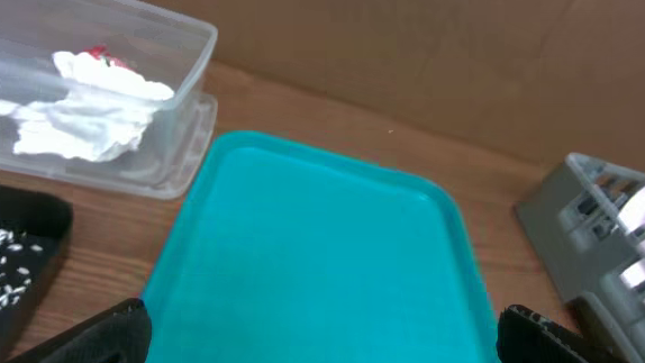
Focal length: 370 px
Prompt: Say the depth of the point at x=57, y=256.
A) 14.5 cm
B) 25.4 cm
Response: B

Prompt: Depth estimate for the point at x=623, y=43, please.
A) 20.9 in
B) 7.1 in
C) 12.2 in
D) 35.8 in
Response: A

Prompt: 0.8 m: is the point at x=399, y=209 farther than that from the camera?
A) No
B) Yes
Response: A

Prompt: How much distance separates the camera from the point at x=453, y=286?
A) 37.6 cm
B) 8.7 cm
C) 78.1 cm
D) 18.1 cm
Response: A

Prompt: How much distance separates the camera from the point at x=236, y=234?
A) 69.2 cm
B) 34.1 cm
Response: B

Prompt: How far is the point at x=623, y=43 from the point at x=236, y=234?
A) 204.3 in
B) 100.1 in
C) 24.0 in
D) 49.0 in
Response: C

